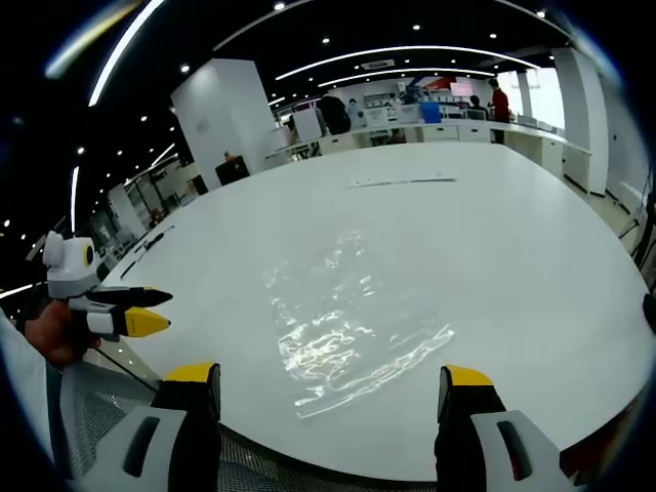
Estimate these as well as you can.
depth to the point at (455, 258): 26.1cm
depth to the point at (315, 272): 32.2cm
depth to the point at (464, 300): 20.7cm
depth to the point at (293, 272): 33.7cm
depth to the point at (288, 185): 79.7cm
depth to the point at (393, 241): 33.0cm
